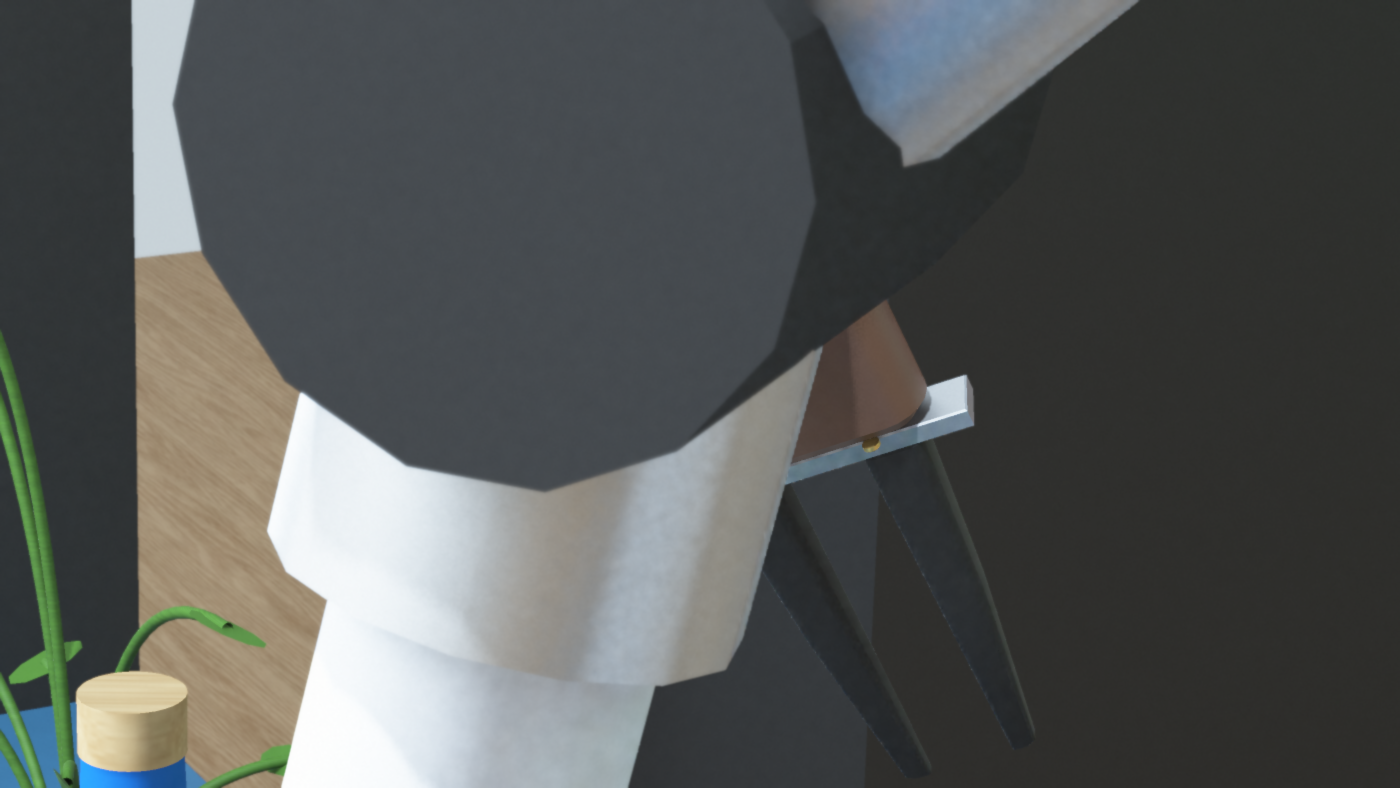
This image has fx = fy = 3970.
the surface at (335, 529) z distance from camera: 49 cm
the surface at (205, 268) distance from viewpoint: 564 cm
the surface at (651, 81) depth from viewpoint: 45 cm
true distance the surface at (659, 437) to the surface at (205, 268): 523 cm
